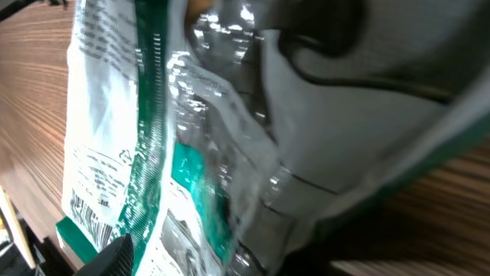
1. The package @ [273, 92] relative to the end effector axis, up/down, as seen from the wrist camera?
5 centimeters up
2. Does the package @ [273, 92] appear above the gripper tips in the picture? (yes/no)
Yes
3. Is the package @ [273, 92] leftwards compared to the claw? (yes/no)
No
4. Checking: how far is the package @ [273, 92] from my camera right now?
7 centimeters
